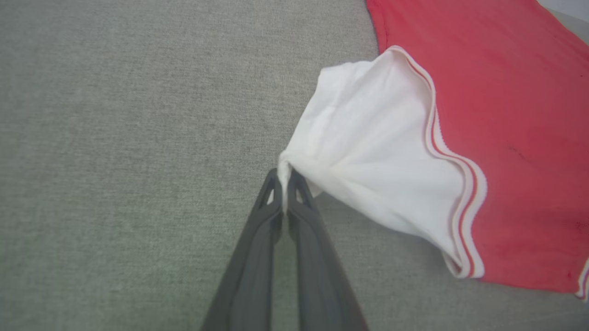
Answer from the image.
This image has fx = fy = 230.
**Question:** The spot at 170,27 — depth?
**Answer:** 0.170 m.

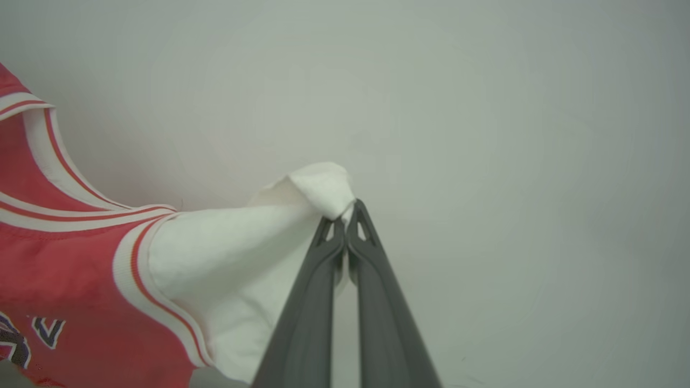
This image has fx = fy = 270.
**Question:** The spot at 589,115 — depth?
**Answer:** 0.263 m.

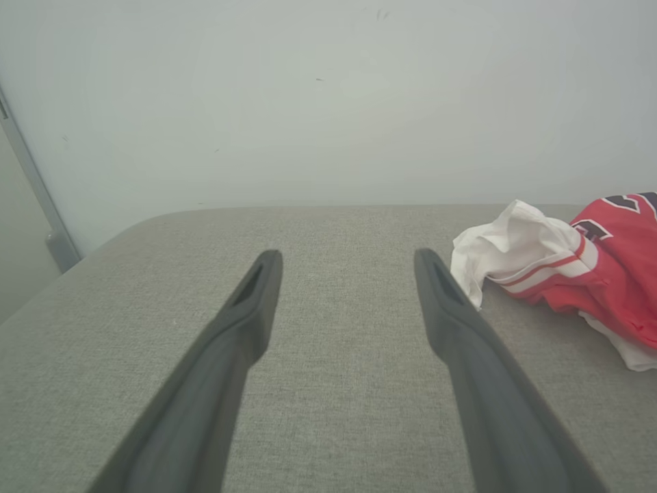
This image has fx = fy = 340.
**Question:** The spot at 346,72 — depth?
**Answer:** 0.551 m.

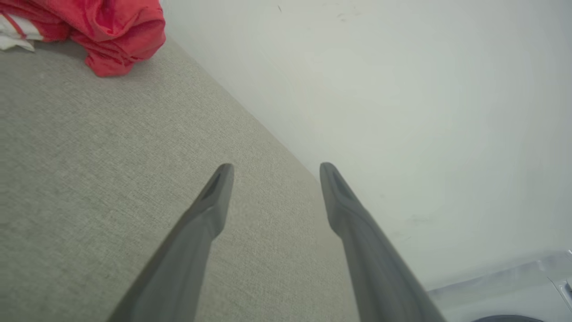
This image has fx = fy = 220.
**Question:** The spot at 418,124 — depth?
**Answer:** 0.599 m.

